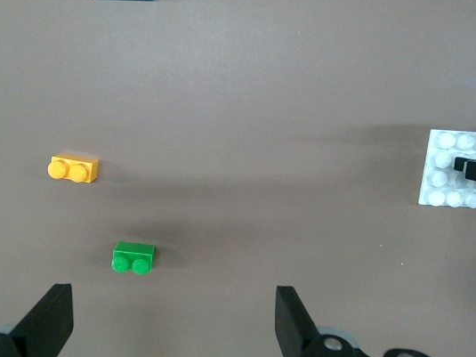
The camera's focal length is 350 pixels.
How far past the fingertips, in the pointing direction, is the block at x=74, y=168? I'd say 35 centimetres.
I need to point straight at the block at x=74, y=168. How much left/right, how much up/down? 17 centimetres left and 2 centimetres up should do it.
